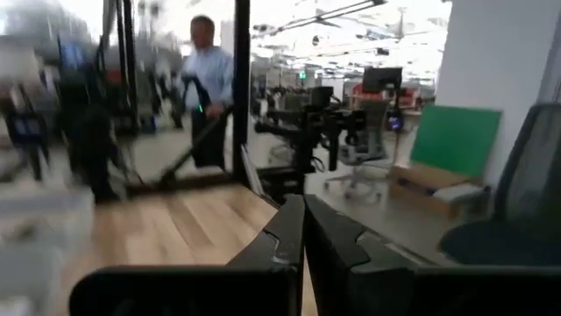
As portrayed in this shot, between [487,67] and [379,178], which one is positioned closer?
[487,67]

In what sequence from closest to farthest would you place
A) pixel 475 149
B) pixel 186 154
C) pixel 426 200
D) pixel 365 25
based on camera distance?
1. pixel 186 154
2. pixel 475 149
3. pixel 426 200
4. pixel 365 25

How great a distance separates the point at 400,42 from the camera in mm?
3305

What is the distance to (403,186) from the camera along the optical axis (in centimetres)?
307.6

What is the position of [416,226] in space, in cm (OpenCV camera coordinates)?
(123.4, 60.2, 259.7)

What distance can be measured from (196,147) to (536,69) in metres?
2.700

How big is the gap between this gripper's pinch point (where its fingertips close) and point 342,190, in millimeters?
3452

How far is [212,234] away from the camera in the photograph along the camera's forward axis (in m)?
0.530

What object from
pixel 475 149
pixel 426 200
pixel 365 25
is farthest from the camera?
pixel 365 25

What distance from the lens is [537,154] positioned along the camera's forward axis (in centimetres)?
114.4

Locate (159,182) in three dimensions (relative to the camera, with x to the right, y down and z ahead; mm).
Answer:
(-318, 56, 728)

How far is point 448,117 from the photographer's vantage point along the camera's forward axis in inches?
102.58

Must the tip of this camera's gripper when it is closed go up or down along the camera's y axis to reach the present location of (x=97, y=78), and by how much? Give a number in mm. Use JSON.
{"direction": "up", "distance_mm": 174}

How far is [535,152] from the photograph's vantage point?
1155mm

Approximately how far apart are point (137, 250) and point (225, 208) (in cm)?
22.2

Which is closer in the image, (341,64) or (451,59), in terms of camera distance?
(451,59)

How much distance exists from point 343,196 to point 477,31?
2040 mm

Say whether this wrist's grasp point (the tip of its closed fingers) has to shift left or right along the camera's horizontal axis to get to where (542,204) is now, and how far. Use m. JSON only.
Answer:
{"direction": "right", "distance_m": 1.022}

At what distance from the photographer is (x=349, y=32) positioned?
12.165 ft

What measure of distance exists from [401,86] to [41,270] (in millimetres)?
3540

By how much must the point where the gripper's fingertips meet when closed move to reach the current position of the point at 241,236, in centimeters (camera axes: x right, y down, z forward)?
(-8.7, 12.4, 42.4)

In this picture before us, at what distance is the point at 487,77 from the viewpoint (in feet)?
8.103

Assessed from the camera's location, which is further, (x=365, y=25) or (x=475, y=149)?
(x=365, y=25)

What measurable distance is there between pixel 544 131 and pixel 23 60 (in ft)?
9.894

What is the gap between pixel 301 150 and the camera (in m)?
0.926

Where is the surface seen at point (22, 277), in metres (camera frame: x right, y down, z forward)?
(-0.295, 0.133, 0.319)

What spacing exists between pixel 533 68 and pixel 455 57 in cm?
65.9
